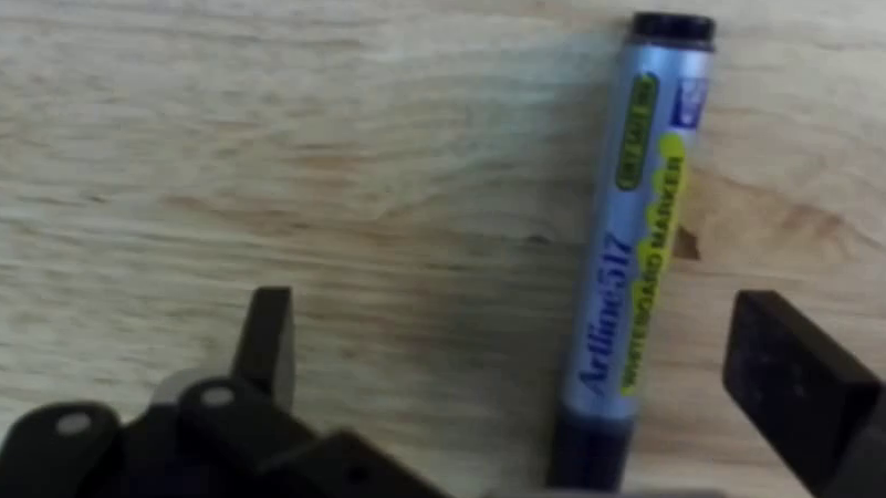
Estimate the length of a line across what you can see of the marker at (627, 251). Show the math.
Actual span ≈ 1.7 cm
Opposite edges: (588, 243), (668, 260)
Span in the image = sqrt((668 - 588)^2 + (260 - 243)^2) = 82 px
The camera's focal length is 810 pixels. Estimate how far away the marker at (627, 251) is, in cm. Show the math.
Distance = focal length * actual span / span in the image = 810 * 1.7 / 82 = 16.8 cm
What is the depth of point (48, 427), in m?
0.10
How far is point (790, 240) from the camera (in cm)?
18.8
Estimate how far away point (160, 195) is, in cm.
19.9
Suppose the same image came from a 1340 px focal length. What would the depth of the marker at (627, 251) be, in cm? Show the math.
Distance = focal length * actual span / span in the image = 1340 * 1.7 / 82 = 27.8 cm
